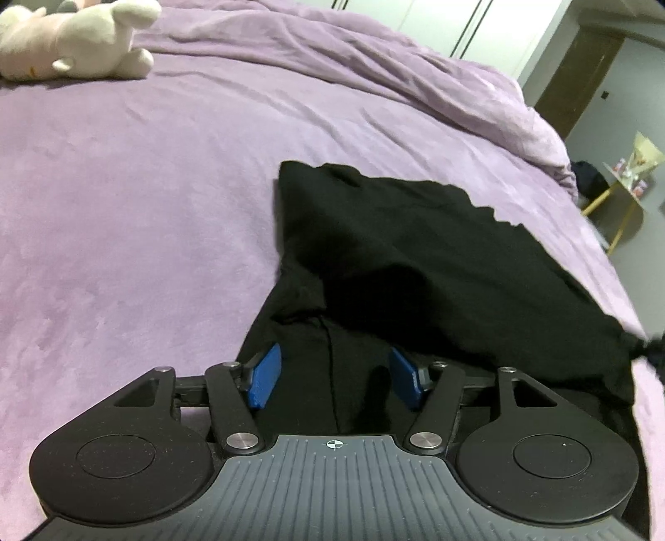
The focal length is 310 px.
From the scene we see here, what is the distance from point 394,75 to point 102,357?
2.452 feet

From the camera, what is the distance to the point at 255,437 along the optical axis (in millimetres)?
62

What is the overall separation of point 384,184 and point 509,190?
0.326m

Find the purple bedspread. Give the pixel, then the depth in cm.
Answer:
(125,229), 18.1 cm

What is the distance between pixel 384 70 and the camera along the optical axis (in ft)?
1.962

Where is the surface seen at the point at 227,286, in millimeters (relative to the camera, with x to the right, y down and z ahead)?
(-63, 6, 182)

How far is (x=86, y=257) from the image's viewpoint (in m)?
0.156

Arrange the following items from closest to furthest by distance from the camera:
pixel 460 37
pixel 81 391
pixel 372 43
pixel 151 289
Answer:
pixel 81 391 → pixel 151 289 → pixel 372 43 → pixel 460 37

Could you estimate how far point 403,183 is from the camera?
32.1 centimetres

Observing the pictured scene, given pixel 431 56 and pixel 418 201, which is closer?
pixel 418 201

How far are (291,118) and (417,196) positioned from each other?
0.201 m

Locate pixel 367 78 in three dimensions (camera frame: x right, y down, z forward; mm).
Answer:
(81, -450, 605)

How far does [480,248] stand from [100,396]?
1.095 ft

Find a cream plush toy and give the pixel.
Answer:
[78, 39]

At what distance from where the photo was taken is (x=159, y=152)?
246 millimetres

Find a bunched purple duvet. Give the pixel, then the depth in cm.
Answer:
(373, 70), 59.1 cm

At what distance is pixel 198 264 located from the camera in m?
0.185

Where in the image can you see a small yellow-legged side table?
[596,202]

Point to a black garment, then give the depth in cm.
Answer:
(416, 249), 25.5 cm

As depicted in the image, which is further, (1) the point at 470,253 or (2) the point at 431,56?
(2) the point at 431,56

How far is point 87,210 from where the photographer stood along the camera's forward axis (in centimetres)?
17.8

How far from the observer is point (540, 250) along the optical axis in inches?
13.85
